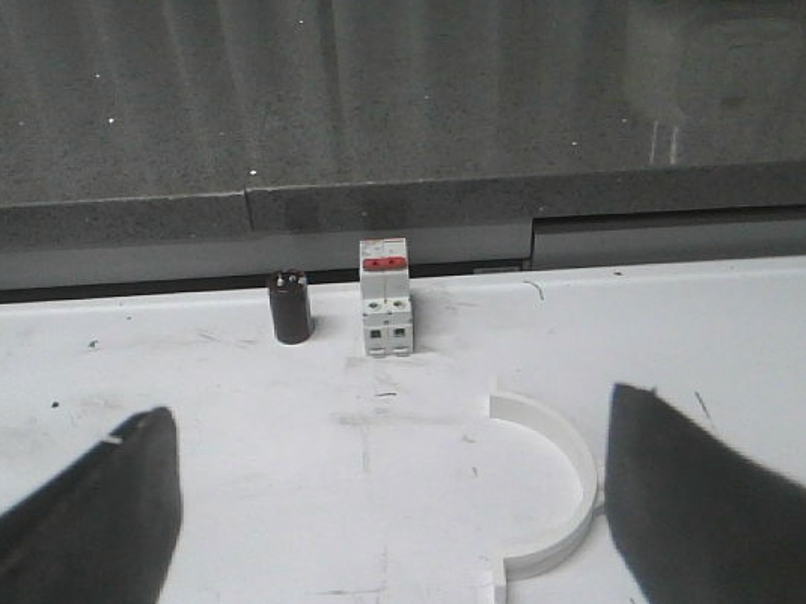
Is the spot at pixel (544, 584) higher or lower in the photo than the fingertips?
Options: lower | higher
lower

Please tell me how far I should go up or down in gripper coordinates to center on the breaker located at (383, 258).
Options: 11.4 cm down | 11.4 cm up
11.4 cm down

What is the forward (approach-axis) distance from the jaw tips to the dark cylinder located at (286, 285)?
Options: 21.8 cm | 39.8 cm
39.8 cm

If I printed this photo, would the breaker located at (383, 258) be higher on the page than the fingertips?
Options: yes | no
yes

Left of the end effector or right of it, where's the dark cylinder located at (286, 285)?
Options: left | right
left

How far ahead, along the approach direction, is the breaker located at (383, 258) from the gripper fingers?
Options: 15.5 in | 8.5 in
15.5 in

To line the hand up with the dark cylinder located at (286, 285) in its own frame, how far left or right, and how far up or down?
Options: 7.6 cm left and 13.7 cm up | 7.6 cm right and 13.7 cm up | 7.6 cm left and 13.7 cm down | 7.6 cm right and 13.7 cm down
7.6 cm left and 13.7 cm down

